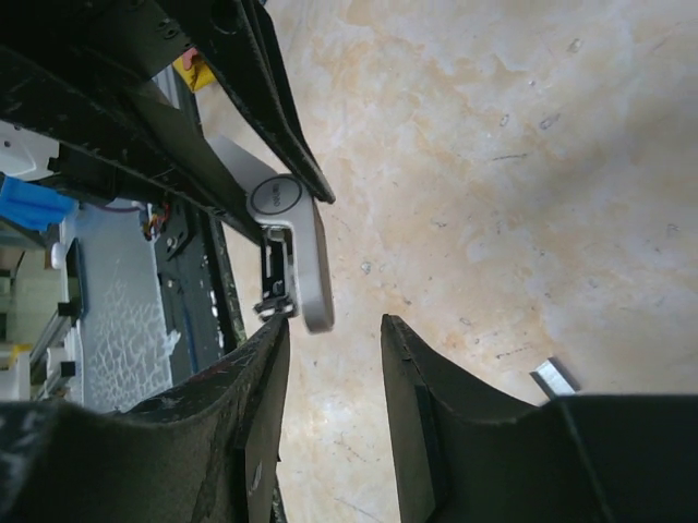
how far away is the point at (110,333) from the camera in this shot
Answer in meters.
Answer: 0.663
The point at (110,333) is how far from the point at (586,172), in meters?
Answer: 0.685
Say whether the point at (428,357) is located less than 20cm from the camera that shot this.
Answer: Yes.
